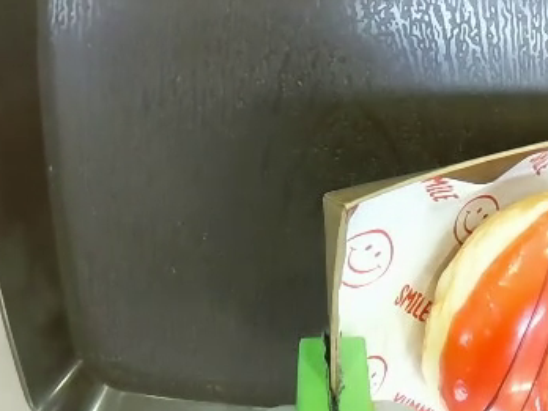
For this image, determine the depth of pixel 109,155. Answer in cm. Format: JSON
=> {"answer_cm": 21.1}
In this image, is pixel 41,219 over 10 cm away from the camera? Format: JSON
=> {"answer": true}
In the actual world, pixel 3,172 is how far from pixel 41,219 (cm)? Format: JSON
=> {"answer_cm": 2.8}
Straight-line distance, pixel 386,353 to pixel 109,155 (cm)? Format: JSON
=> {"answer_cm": 12.5}
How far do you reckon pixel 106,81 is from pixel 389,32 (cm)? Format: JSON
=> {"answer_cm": 10.3}
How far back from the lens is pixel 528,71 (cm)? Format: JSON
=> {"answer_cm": 18.2}
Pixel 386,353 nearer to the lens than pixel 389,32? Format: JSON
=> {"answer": true}
